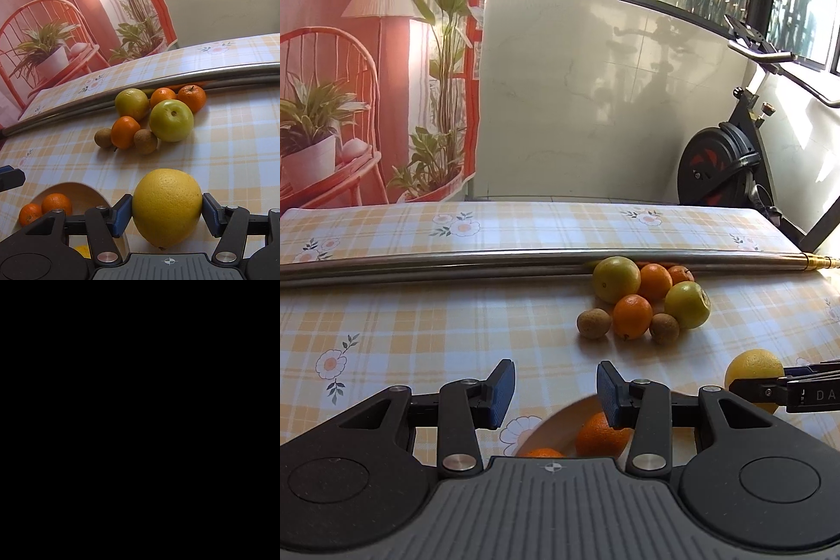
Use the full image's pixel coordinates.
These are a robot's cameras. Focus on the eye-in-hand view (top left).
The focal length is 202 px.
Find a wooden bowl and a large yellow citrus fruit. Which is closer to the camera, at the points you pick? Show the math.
Wooden bowl: pixel (84, 192), depth ≈ 20.5 cm
Large yellow citrus fruit: pixel (167, 206), depth ≈ 11.3 cm
Compare the depths: 11.3 < 20.5
Answer: large yellow citrus fruit
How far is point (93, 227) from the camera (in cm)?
7.6
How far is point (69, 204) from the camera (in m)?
0.201
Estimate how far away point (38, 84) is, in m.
0.644
